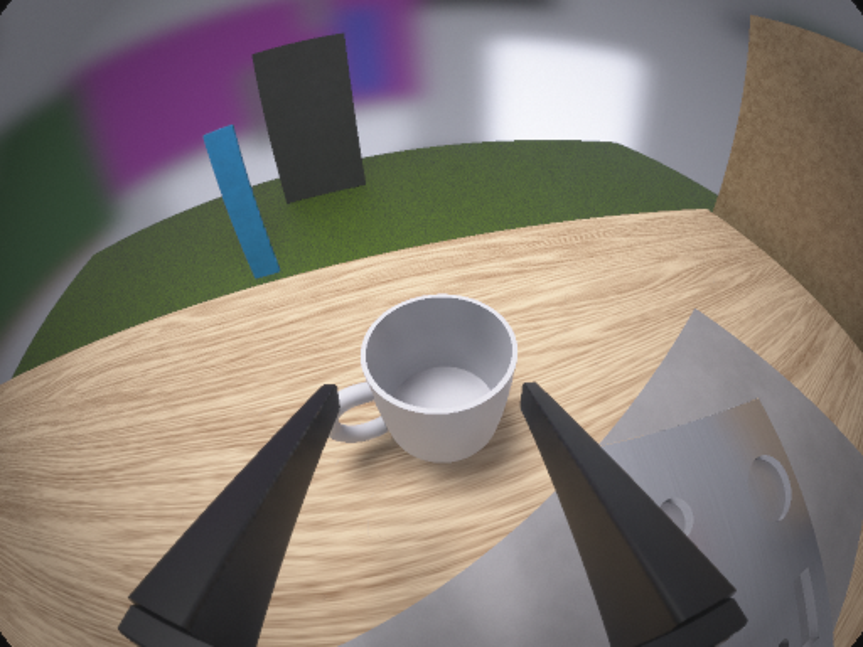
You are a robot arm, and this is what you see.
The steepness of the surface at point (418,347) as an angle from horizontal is 87°.
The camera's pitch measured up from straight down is 46°.
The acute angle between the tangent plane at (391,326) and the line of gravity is 1°.
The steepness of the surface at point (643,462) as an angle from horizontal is 0°.
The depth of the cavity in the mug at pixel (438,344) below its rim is 5.9 cm.
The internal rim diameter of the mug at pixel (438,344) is 7.1 cm.
